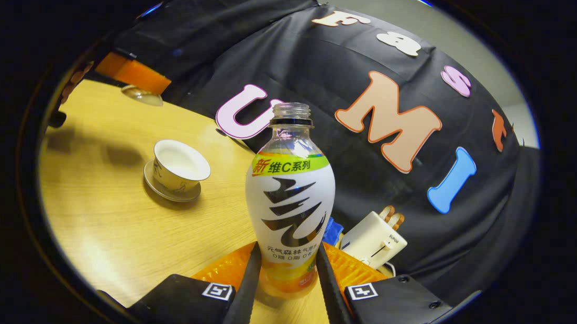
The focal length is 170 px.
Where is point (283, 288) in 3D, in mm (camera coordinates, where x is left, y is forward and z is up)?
(5, 107, -128)

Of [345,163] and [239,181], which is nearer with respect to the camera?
[239,181]

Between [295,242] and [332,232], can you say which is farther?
[332,232]

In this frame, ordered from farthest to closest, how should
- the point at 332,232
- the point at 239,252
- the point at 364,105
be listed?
1. the point at 364,105
2. the point at 332,232
3. the point at 239,252

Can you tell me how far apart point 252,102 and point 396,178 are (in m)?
0.660

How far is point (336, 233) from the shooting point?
0.429 meters

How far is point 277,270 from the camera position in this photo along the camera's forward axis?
10.3 centimetres

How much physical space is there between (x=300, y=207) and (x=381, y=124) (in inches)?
23.14

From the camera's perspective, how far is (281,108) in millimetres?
100

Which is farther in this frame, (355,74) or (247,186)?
(355,74)

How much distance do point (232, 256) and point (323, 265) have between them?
0.221ft

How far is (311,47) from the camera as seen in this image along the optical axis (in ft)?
1.919

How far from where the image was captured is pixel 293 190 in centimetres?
8.6

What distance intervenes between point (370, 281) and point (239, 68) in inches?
33.52

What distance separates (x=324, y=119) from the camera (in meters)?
0.609

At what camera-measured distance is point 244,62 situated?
2.032ft

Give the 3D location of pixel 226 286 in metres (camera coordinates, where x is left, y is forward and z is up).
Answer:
(0.033, 0.058, -0.073)

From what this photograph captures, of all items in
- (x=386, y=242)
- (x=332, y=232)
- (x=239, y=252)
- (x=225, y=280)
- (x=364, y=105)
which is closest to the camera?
(x=225, y=280)

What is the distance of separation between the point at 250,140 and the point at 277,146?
2.027 feet

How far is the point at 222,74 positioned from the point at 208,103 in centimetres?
17.0

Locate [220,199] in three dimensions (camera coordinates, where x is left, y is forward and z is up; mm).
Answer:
(116, 257, -70)

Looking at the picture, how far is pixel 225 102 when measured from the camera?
67.5cm

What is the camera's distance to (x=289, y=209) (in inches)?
3.41
